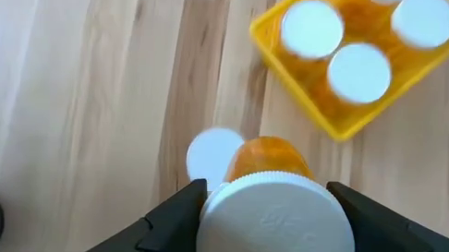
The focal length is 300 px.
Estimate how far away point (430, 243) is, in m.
0.064
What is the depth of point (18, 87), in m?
0.265
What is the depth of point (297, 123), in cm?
27.7
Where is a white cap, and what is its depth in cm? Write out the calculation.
Location: (275, 241)
Opposite edges: (197, 240), (353, 240)
Apparent size = 353 - 197 = 156 px
Physical size ≈ 4.2 cm
Depth = focal length · physical size / apparent size = 300 · 4.2 / 156 = 8.1 cm
